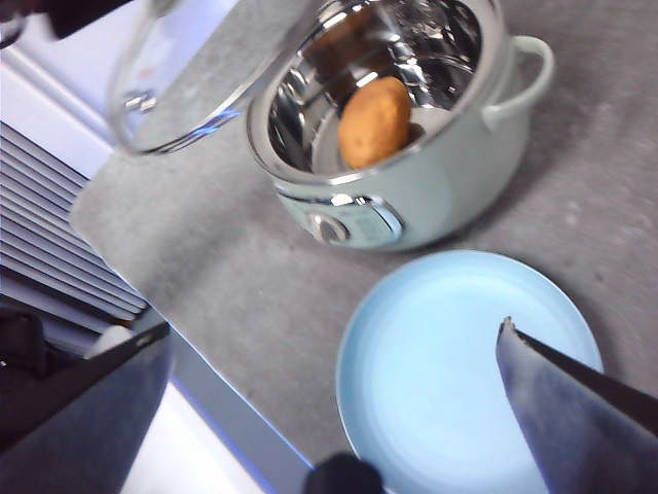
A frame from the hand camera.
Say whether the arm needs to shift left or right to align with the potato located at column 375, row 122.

Right.

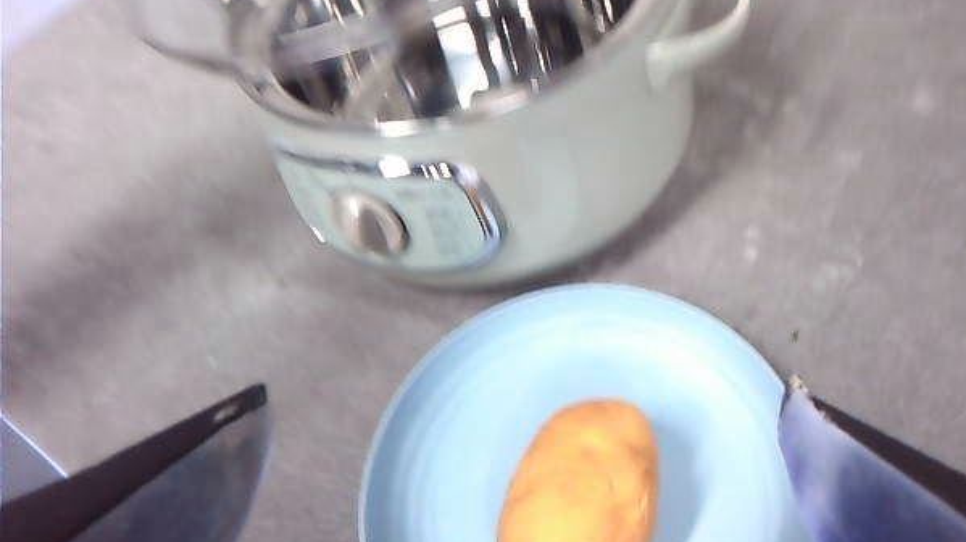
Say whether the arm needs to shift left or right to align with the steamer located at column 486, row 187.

Left.

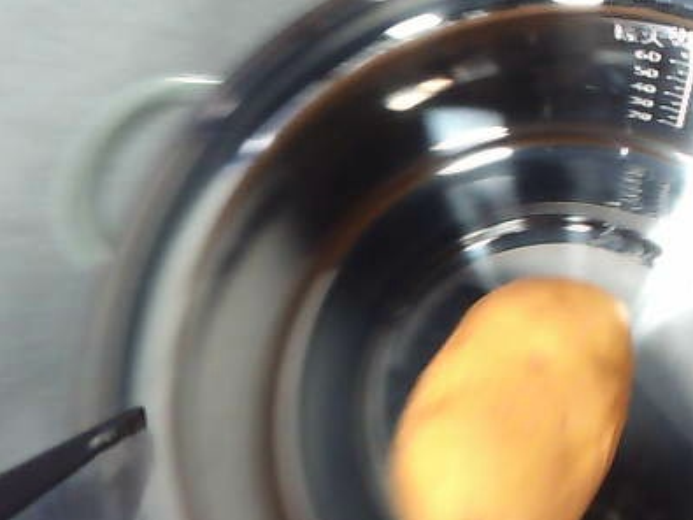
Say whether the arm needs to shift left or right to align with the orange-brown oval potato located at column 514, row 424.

Right.

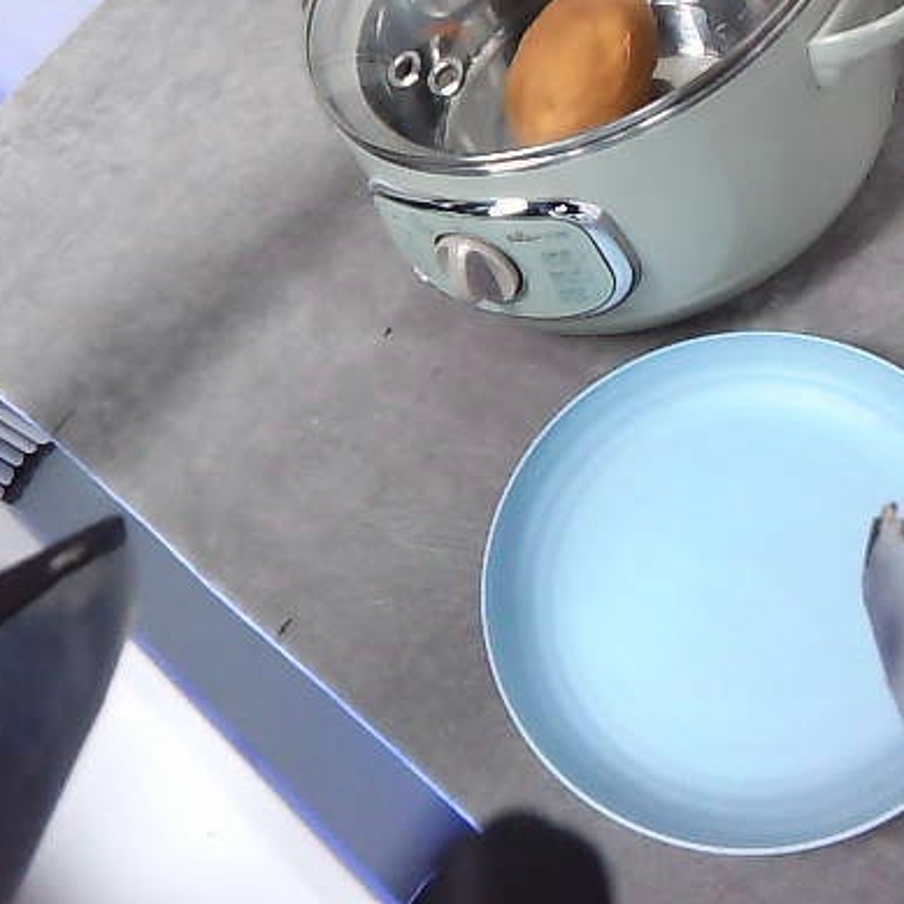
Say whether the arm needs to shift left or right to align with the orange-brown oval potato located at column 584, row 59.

Right.

